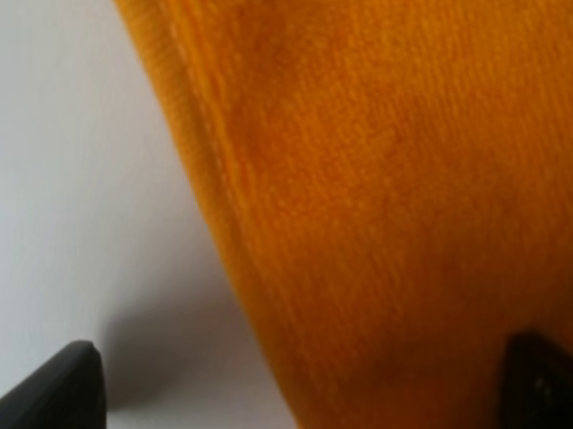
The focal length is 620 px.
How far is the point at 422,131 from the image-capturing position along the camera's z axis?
111mm

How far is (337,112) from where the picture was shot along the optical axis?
0.110m

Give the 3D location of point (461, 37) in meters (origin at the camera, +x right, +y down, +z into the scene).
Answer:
(0.031, -0.032, 0.112)

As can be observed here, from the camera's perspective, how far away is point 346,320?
109mm

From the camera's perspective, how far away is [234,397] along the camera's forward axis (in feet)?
0.433

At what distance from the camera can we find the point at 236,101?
4.29 inches

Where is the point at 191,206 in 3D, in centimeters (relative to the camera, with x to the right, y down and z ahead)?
(-1.9, -0.2, 12.5)

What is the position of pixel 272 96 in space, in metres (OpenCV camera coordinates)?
(-0.003, -0.021, 0.110)

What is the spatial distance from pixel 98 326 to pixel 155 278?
1.6cm

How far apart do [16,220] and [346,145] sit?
68mm

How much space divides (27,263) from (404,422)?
8.0 centimetres

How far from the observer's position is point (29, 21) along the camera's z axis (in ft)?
0.388

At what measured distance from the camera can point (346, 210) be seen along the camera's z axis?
0.360 ft

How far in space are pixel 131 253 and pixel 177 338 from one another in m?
0.020

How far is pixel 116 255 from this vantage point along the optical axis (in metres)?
0.127

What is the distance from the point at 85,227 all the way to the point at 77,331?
2.2 cm

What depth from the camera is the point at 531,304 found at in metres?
0.115

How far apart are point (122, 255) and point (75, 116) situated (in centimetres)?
2.9
